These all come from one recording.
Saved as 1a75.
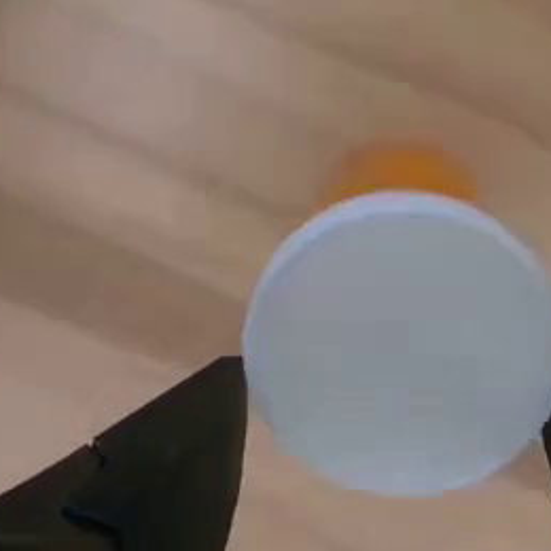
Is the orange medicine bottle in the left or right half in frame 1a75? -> right
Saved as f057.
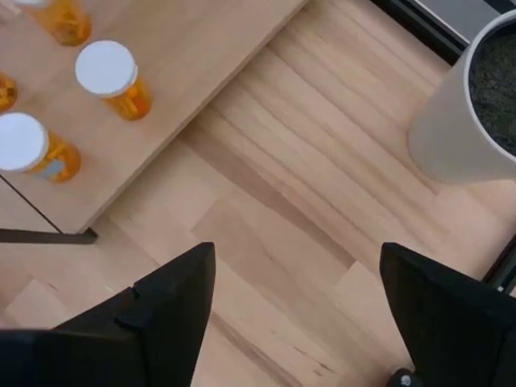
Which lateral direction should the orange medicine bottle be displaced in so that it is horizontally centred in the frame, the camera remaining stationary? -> right
